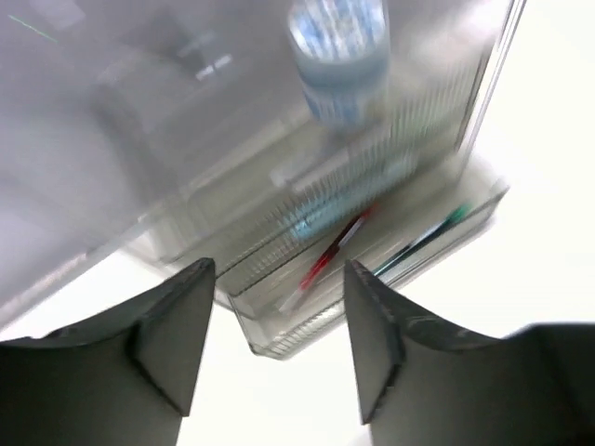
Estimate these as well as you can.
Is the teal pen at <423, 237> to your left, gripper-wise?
no
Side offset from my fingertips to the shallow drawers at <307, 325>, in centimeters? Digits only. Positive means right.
2.1
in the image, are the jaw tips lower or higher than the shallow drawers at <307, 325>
higher
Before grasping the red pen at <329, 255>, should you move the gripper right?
yes
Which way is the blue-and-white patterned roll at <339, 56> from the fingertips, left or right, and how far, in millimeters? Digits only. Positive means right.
35
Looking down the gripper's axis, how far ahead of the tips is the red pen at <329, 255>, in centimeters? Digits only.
12.5
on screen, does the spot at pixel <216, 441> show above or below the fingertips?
below
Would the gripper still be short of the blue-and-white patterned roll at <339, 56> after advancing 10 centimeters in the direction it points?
yes
